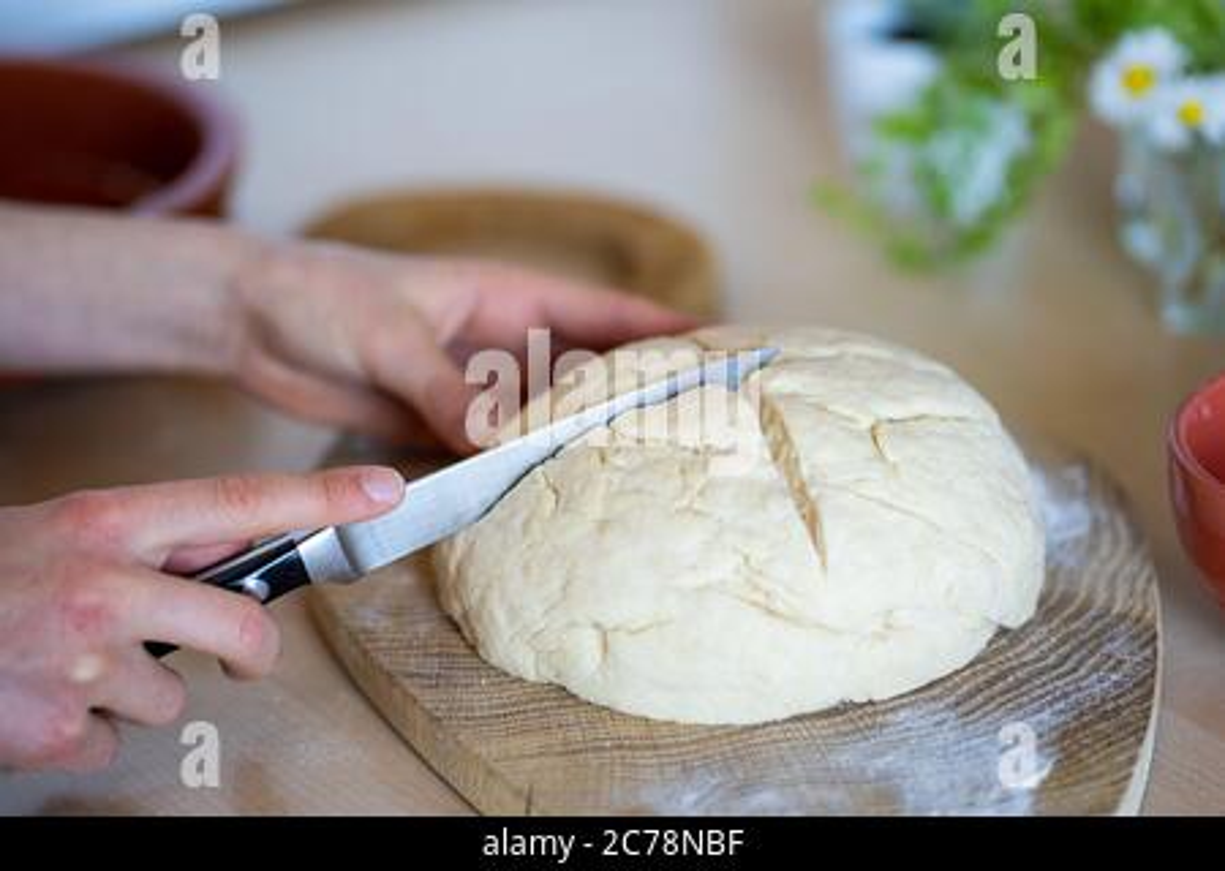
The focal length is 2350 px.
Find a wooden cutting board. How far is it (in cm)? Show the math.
Pixel: (801, 766)
Edges: (393, 725), (1152, 684)
Size in pixels = sqrt((1152 - 393)**2 + (725 - 684)**2) = 760 px
Physical size ~ 22.9 cm
Depth = focal length * physical size / size in pixels = 2350 * 22.9 / 760 = 70.8 cm
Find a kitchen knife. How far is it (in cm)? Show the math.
Pixel: (439, 496)
Edges: (151, 643), (777, 349)
Size in pixels = sqrt((777 - 151)**2 + (643 - 349)**2) = 692 px
Physical size ~ 21.5 cm
Depth = focal length * physical size / size in pixels = 2350 * 21.5 / 692 = 73.0 cm
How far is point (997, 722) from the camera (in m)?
0.704
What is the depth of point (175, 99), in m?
1.001
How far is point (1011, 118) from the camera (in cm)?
96.7
